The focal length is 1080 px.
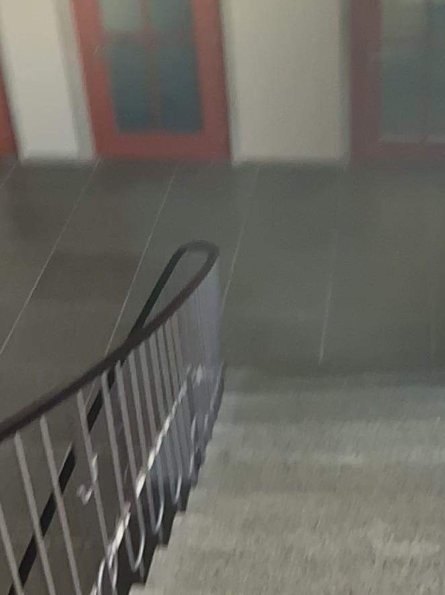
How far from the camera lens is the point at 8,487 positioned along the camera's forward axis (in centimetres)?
245

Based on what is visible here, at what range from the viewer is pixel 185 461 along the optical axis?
4472 millimetres

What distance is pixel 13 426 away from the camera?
2.47m

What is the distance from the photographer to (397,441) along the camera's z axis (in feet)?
15.9
